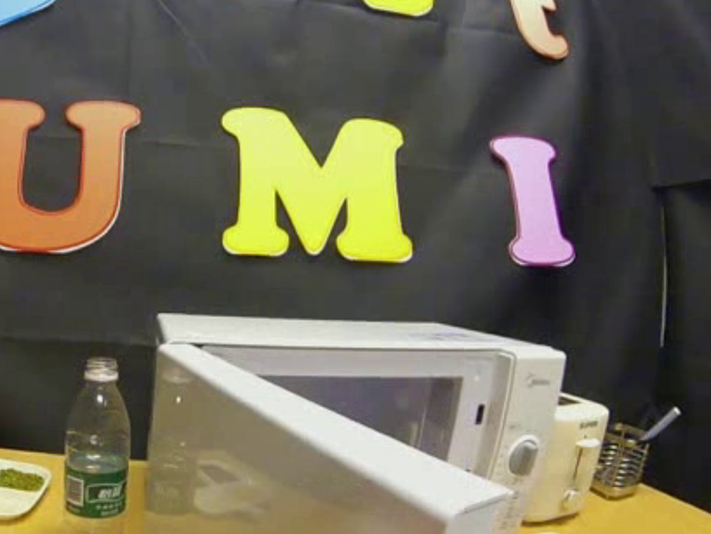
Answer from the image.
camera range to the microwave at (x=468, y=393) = 50.9 cm.
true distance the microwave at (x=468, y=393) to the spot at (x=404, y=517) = 37.3 cm.
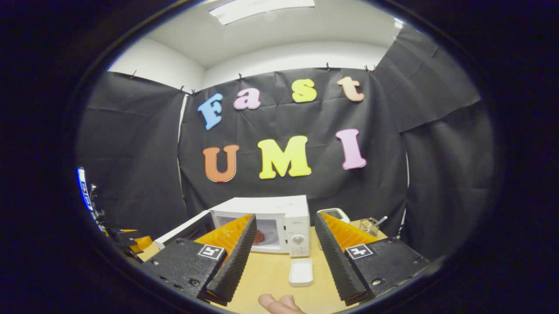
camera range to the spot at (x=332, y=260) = 7.3 cm.
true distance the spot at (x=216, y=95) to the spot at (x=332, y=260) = 137.0 cm.
